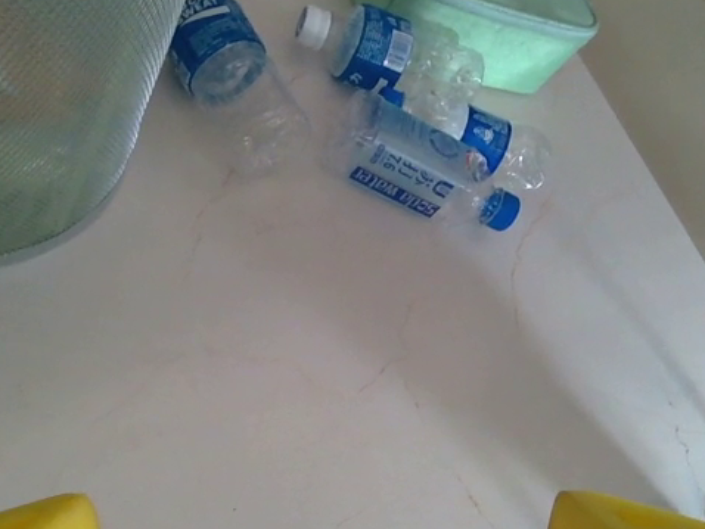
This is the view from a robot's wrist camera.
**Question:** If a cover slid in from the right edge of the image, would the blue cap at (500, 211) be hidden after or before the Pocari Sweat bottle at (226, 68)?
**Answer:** Before

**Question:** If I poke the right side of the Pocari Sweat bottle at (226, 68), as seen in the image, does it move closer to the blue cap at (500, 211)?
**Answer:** No

